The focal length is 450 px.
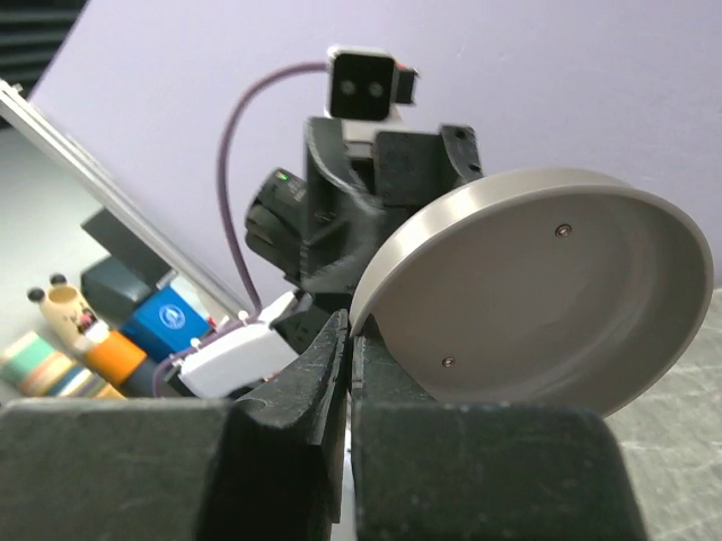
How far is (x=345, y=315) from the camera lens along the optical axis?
5.53 inches

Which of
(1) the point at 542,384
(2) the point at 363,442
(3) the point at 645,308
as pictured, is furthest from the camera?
(1) the point at 542,384

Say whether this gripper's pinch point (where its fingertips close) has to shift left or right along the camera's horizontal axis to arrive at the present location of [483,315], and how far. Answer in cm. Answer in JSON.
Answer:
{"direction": "right", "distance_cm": 4.5}

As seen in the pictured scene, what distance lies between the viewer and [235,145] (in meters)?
0.682

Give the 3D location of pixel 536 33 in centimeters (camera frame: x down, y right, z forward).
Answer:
(-27.9, 19.8, 52.2)

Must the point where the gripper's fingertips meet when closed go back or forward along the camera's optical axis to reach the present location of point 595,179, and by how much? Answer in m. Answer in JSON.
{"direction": "back", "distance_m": 0.041}

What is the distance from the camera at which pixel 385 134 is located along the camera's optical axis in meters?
0.251

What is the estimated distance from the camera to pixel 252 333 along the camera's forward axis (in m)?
0.416

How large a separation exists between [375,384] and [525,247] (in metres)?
0.078

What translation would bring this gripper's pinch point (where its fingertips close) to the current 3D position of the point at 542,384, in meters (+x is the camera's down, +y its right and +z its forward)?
(0.027, 0.072, 0.022)

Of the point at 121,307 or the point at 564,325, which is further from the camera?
the point at 121,307

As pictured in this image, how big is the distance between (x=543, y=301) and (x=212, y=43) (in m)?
0.628

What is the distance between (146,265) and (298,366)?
37.00 inches

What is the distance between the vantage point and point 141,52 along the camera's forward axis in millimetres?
643

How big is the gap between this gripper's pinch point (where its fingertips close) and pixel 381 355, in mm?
47

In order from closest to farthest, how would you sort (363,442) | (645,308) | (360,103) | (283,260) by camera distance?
(363,442) → (645,308) → (360,103) → (283,260)

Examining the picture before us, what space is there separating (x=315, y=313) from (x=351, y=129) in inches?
5.94

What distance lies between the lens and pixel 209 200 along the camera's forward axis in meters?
0.739

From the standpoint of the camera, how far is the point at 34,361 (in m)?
2.170

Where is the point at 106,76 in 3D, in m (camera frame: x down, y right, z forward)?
(-0.295, -0.403, 0.673)

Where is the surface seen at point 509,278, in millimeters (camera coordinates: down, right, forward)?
(4, 47, 148)

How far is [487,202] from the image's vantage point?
107 mm

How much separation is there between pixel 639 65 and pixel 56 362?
104.21 inches

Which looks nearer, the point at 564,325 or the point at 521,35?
the point at 564,325

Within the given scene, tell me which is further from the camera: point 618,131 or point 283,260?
point 618,131

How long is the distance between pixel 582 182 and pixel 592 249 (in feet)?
0.146

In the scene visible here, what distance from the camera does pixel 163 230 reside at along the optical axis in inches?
31.13
